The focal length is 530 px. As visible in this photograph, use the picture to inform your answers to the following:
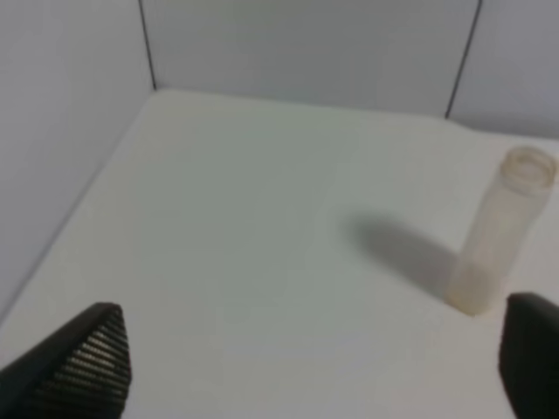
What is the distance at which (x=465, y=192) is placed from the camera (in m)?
0.580

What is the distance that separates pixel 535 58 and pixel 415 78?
13.1 cm

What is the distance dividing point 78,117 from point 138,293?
7.64 inches

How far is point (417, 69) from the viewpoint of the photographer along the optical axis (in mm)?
635

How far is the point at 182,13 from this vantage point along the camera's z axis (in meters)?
0.642

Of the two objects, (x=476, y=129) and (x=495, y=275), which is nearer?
(x=495, y=275)

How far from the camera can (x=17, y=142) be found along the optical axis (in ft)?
1.443

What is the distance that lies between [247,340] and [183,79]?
40.0 cm

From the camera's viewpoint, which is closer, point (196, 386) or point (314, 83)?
point (196, 386)

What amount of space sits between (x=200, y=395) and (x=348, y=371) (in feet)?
0.365

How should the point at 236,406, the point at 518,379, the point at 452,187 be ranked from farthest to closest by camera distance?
the point at 452,187, the point at 236,406, the point at 518,379

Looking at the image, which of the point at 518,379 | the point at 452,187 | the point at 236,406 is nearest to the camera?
the point at 518,379

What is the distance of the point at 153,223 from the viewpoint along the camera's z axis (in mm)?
525

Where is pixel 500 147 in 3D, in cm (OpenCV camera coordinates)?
(26.8, -7.2, 64.9)

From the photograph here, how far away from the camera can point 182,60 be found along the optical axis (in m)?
0.682

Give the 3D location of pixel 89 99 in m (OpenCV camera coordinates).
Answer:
(-0.193, -0.109, 0.546)

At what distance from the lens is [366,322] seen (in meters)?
0.440

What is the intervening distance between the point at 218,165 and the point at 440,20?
0.295 metres

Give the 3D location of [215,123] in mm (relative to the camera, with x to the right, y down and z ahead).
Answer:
(-80, -105, 671)

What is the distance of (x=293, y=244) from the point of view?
508 mm

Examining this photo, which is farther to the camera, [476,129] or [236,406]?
[476,129]

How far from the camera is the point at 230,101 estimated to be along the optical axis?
0.714m

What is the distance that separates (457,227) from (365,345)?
0.180 m
